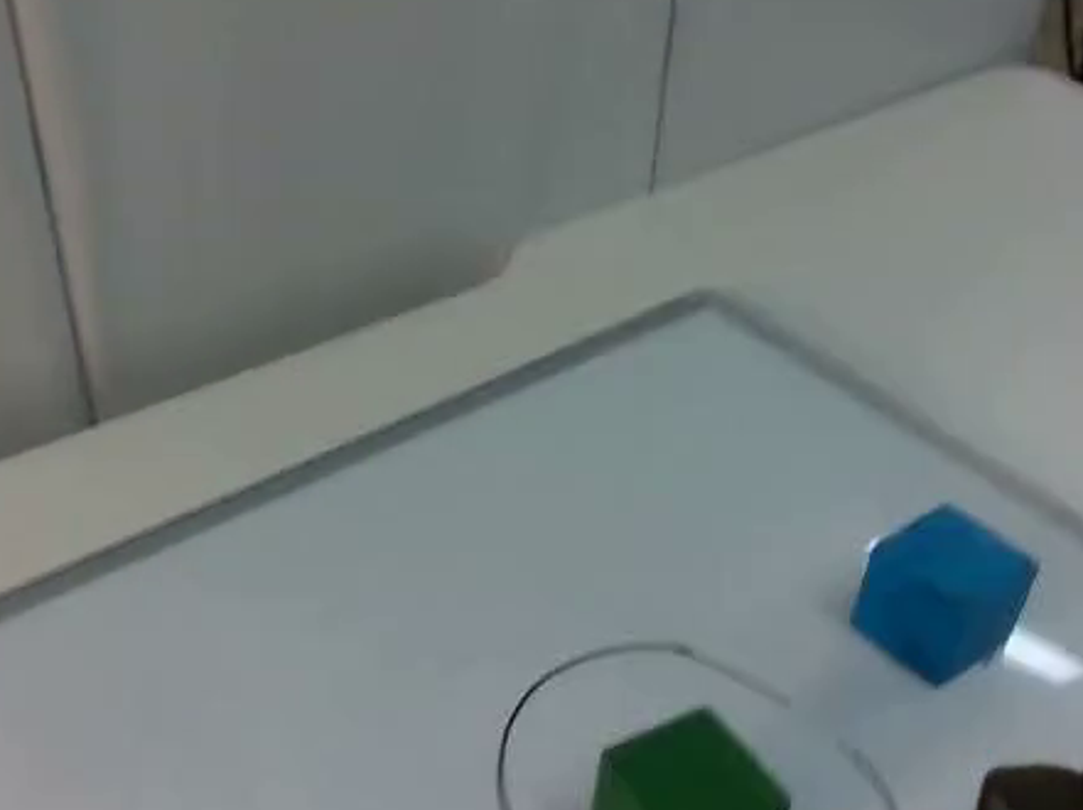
**the depth at the blue cube @ x=944, y=592?**
61.5 cm.

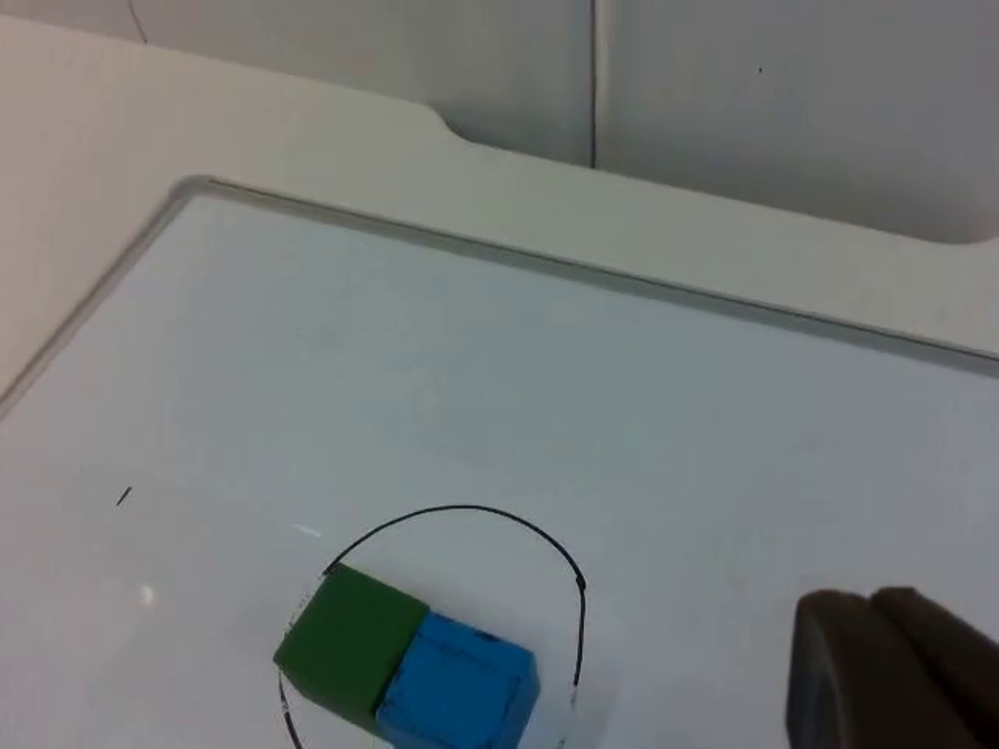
**the depth at the green cube @ x=341, y=654?**
40.0 cm.

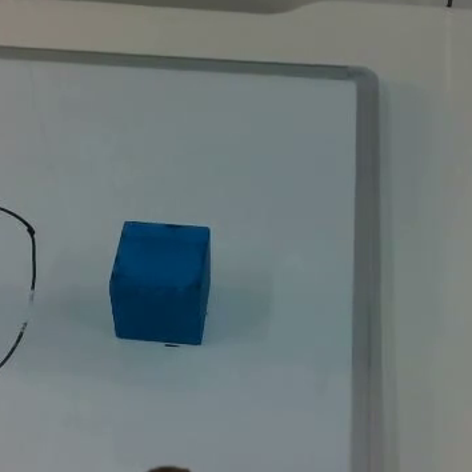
**the depth at the blue cube?**
43.6 cm.

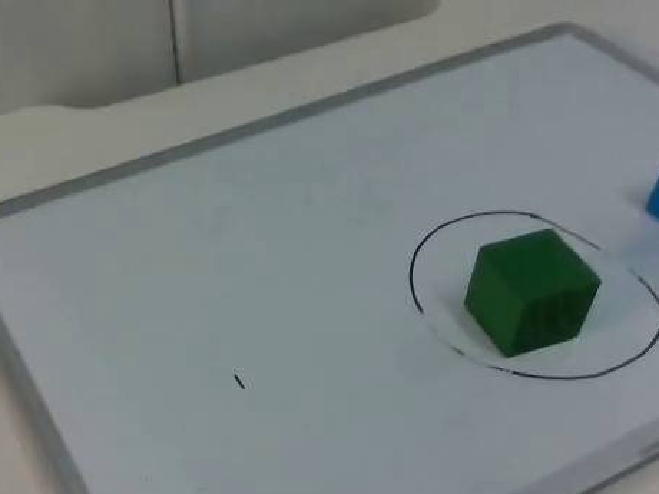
**the depth at the circle?**
53.9 cm.

